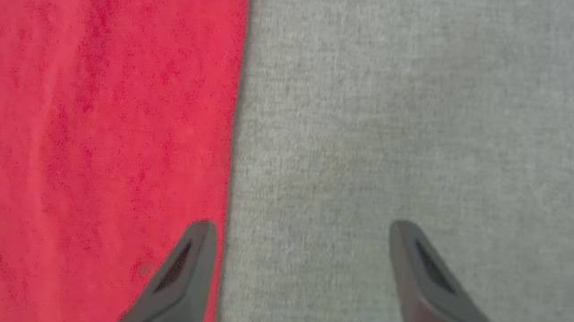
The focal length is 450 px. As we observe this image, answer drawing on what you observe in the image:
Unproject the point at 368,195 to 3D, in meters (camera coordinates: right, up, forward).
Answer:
(0.032, -0.014, 0.172)

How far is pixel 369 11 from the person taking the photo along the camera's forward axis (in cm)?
18.4

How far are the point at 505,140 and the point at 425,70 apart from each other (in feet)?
0.139

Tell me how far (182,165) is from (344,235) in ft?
0.229

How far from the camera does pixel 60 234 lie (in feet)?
0.577

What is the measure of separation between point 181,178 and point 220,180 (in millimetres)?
15

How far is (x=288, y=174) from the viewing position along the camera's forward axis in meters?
0.175

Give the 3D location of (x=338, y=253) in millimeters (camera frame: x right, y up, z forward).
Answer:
(20, -36, 169)

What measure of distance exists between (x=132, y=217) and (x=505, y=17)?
0.559ft

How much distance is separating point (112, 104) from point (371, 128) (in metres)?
0.105

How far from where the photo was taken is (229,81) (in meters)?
0.182

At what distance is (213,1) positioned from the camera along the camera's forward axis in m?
0.189

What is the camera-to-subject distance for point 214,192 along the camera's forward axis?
17.4cm

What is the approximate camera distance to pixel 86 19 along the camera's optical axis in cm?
19.0

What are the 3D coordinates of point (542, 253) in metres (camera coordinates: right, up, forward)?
(0.101, -0.036, 0.167)

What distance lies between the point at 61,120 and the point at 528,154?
188 millimetres

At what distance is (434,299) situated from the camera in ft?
0.264

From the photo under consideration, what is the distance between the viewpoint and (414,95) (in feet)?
0.583
